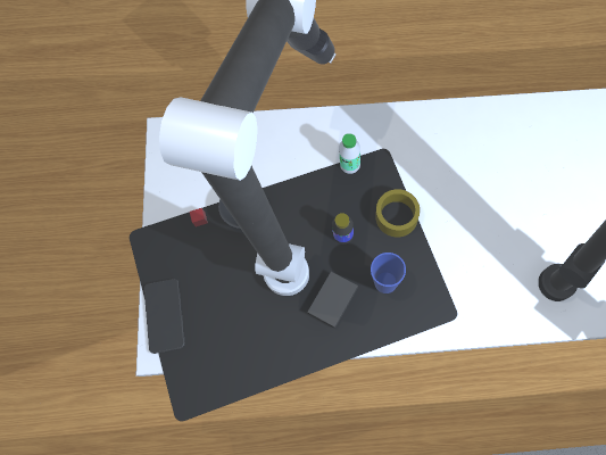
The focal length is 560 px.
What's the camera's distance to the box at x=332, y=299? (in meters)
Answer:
Looks like 1.19 m.
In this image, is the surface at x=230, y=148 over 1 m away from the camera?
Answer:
nope
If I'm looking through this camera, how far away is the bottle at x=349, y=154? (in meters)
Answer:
Around 1.22 m.
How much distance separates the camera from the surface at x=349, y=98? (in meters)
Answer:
2.39 m, roughly.
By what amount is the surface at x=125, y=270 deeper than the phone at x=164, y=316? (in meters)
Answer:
By about 1.01 m.
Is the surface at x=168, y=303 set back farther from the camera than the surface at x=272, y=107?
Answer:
nope
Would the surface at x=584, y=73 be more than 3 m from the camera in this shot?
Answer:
nope
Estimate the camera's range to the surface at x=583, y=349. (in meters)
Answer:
That's 1.95 m.
